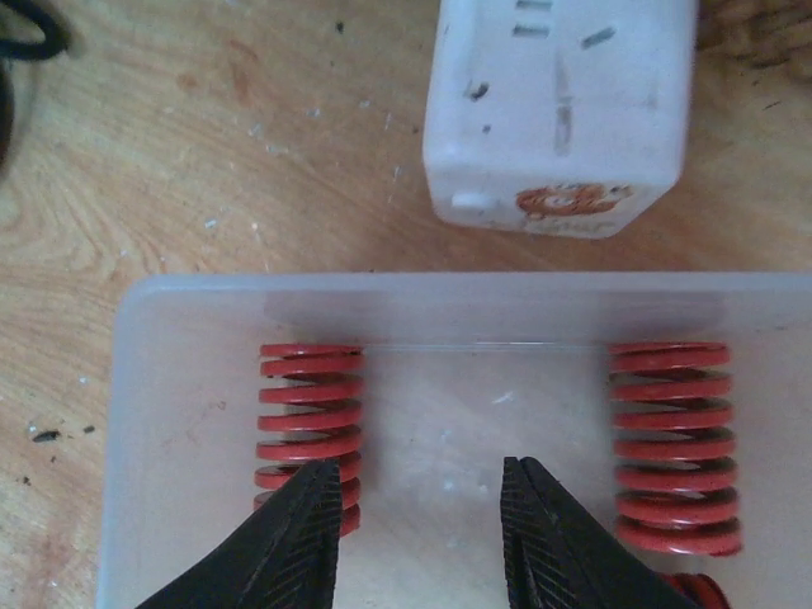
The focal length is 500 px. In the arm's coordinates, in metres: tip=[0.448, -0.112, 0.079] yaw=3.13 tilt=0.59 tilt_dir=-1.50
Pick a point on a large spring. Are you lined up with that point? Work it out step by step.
Large spring: at (678, 504)
Spot straight below the gripper: (431, 445)
Gap right in the image ≈ 0.061 m
Gap up in the image ≈ -0.010 m
Image right, in the arm's axes = (cos(yaw), sin(yaw)) = (cos(3.13), sin(3.13)) = (-1.000, 0.012)
Image up, in the arm's axes = (-sin(yaw), cos(yaw)) = (-0.012, -1.000)
Move = gap right × image right + gap up × image up = 0.061 × (-1.000, 0.012) + (-0.010) × (-0.012, -1.000) = (-0.061, 0.011) m
Goal = tip + move = (0.448, -0.112) + (-0.061, 0.011) = (0.387, -0.101) m
Distance to move = √((-0.061)² + 0.011²) = 0.062 m
Lined up (within 0.02 m)? 0.062 ≥ 0.02, so no
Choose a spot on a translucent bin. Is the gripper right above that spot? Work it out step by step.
Translucent bin: at (486, 371)
Spot straight below the gripper: (431, 445)
Gap right in the image ≈ 0.018 m
Gap up in the image ≈ 0.023 m
Image right, in the arm's axes = (cos(yaw), sin(yaw)) = (cos(3.13), sin(3.13)) = (-1.000, 0.012)
Image up, in the arm's axes = (-sin(yaw), cos(yaw)) = (-0.012, -1.000)
Move = gap right × image right + gap up × image up = 0.018 × (-1.000, 0.012) + 0.023 × (-0.012, -1.000) = (-0.018, -0.023) m
Goal = tip + move = (0.448, -0.112) + (-0.018, -0.023) = (0.430, -0.135) m
Distance to move = √((-0.018)² + (-0.023)²) = 0.029 m
Lined up (within 0.02 m)? 0.029 ≥ 0.02, so no
